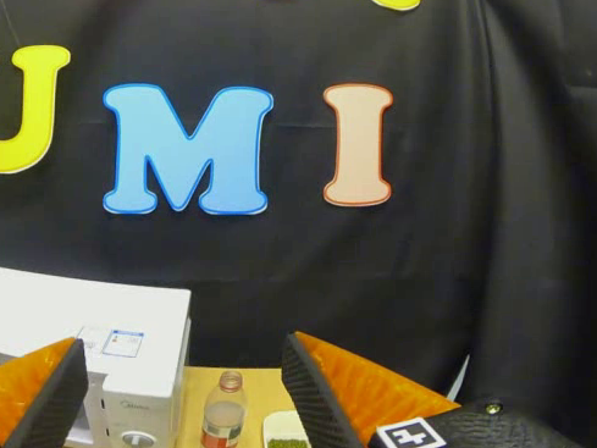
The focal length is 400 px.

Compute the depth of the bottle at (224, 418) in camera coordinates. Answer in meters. The depth is 0.470 metres.
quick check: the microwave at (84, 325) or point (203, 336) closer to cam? The microwave at (84, 325), by the look of it.
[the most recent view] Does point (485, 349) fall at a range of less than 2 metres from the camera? Yes
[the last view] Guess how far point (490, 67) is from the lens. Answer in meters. Roughly 0.816 metres.
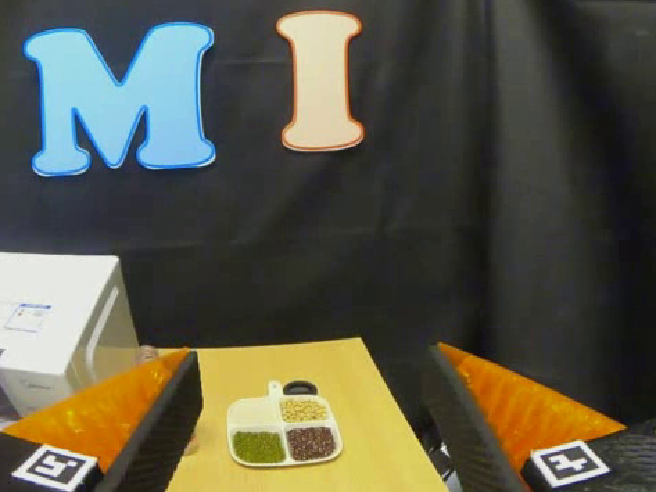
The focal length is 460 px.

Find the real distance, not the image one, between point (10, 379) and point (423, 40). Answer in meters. Somewhere around 0.909 metres.
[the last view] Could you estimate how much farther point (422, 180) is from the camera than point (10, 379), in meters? Point (422, 180) is farther by 0.523 metres.
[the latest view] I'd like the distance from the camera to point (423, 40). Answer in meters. Somewhere near 0.773 metres.
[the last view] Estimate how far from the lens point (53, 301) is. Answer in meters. Roughly 0.468 metres from the viewpoint.
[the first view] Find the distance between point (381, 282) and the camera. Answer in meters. Estimated at 0.911 metres.
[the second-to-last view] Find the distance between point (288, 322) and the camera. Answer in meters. It's 0.874 metres away.
